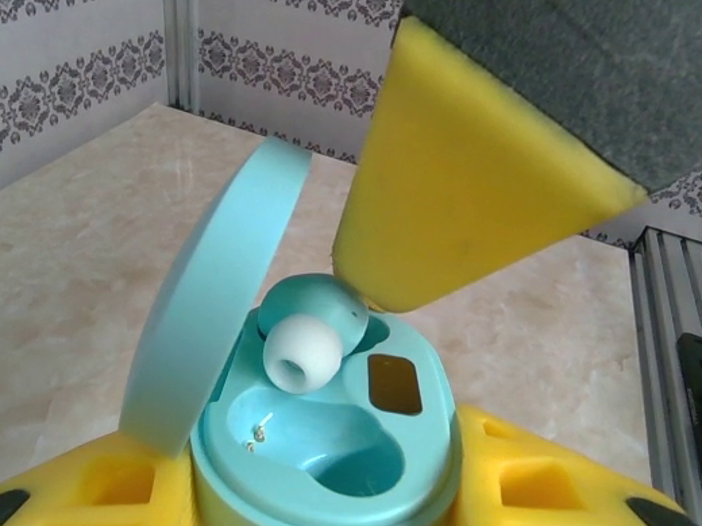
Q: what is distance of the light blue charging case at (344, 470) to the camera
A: 8.3 cm
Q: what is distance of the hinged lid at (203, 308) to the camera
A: 6.0 cm
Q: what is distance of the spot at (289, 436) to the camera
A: 8.3 cm
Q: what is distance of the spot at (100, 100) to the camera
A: 70.4 cm
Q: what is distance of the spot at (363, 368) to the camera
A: 9.0 cm
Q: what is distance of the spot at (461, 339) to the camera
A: 51.7 cm
